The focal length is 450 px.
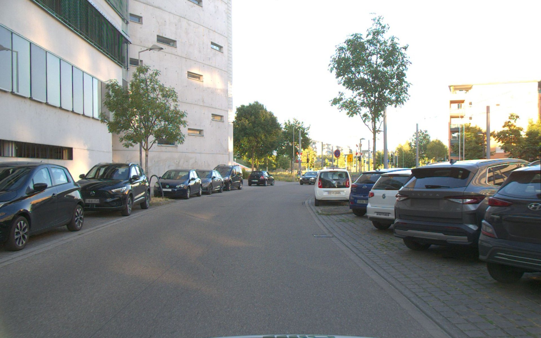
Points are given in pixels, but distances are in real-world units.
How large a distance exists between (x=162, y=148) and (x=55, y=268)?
1171 inches

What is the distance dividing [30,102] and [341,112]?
12601 mm

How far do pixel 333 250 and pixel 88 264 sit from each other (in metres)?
4.54

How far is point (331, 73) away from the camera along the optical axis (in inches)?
729

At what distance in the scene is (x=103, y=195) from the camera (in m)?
13.6

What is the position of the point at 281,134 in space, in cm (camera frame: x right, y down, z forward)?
(92, -453, 6790)

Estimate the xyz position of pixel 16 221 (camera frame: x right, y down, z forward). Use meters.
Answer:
(-4.62, 0.94, 8.14)

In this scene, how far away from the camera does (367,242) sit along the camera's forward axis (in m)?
9.90

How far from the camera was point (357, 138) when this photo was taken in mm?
52995

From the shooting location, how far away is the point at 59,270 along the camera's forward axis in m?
6.94

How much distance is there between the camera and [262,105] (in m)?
67.9

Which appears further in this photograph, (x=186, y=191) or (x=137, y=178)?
(x=186, y=191)

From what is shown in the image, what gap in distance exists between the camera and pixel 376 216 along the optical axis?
11045 millimetres

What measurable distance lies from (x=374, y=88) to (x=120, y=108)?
35.0ft

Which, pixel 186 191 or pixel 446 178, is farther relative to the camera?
pixel 186 191

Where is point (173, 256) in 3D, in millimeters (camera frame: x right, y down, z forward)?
(-1809, 1545, 8143)

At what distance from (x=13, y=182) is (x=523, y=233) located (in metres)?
9.59

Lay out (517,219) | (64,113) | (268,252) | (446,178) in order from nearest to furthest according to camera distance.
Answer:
(517,219) → (446,178) → (268,252) → (64,113)

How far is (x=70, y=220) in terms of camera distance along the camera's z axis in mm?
10280

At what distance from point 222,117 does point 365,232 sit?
3342 cm

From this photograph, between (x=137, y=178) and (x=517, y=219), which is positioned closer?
(x=517, y=219)

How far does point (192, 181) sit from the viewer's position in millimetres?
24070

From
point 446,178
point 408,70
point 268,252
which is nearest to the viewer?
point 446,178
